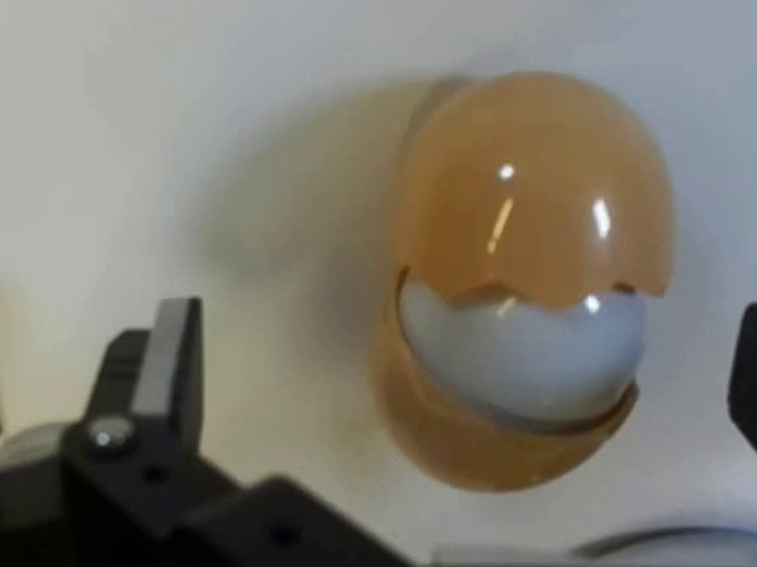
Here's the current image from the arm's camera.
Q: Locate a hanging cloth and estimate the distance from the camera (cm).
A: I can't spot any hanging cloth.
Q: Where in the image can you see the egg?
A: (541, 178)
